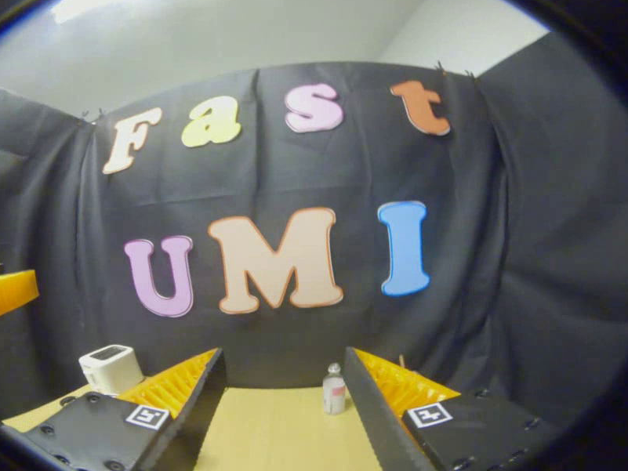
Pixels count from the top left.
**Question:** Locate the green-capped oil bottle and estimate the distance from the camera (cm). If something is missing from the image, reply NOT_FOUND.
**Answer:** NOT_FOUND

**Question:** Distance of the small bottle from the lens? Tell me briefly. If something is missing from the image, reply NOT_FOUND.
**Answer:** That's 51.4 cm.

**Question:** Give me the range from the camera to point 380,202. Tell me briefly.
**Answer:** 73.0 cm.

